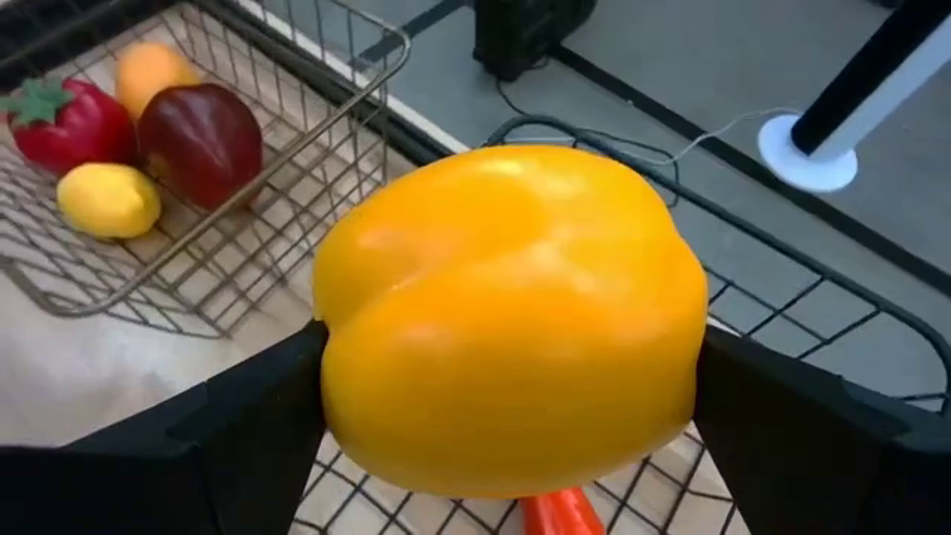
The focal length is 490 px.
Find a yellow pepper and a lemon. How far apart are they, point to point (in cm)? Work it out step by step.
Yellow pepper: pixel (513, 320), depth ≈ 8.1 cm
Lemon: pixel (106, 201), depth ≈ 31.4 cm
Offset across the image ≈ 25.3 cm
Depth offset = 31.4 - 8.1 = 23.3 cm
Distance = sqrt(offset across the image^2 + depth offset^2) = sqrt(25.3^2 + 23.3^2) = 34.4 cm
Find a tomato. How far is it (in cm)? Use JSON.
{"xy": [66, 119], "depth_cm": 32.5}
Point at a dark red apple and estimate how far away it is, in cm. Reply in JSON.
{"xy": [202, 141], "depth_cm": 31.4}
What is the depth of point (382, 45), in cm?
162.3
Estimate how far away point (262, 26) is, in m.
0.44
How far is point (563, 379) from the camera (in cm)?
8.2
